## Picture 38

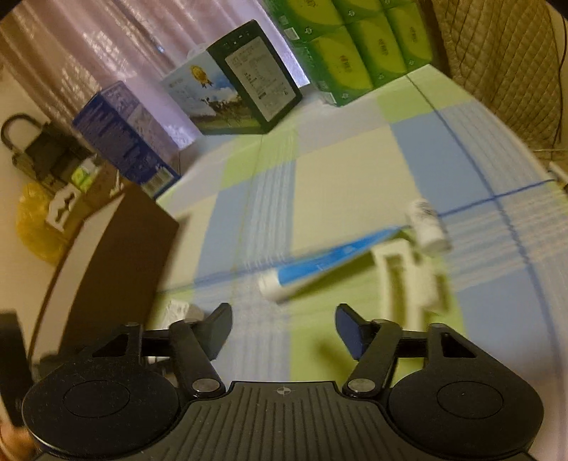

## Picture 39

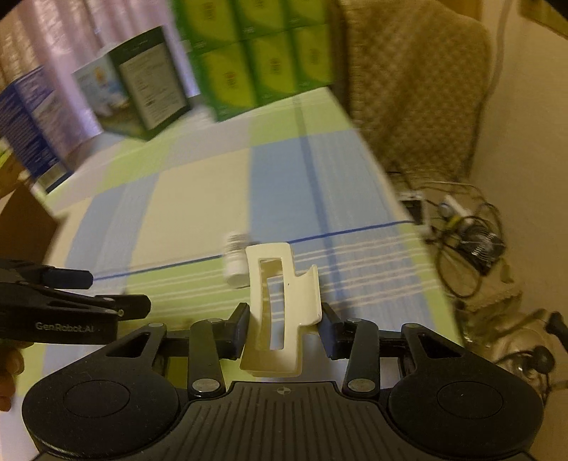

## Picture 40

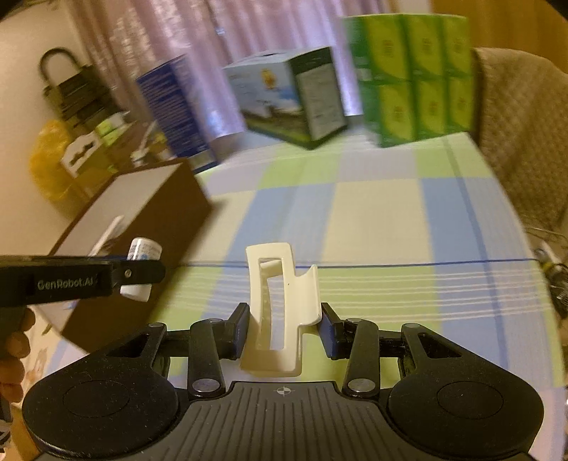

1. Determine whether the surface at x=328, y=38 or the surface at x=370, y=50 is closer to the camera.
The surface at x=370, y=50.
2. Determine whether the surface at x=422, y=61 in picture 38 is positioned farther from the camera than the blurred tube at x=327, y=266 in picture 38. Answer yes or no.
Yes.
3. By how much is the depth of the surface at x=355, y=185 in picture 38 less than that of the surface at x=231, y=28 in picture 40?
76.3 centimetres.
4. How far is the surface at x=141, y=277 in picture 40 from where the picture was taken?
Roughly 16.6 centimetres.
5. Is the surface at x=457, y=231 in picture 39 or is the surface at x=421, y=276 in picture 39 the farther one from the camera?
The surface at x=457, y=231 in picture 39.
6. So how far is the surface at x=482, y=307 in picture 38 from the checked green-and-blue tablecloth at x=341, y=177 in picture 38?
Roughly 22.0 centimetres.
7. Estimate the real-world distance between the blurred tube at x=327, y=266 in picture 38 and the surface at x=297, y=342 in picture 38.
Roughly 7.4 centimetres.
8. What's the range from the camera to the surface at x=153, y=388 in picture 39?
Roughly 5.2 centimetres.
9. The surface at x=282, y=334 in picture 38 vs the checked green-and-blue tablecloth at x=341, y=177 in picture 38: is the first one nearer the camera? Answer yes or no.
Yes.
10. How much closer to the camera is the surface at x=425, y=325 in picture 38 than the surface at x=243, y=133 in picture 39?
20.5 centimetres.
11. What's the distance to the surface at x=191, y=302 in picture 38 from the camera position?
Roughly 32.9 centimetres.
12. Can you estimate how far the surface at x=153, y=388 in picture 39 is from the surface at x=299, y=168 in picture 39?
Roughly 30.2 centimetres.
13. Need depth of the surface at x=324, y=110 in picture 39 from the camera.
Roughly 39.4 centimetres.
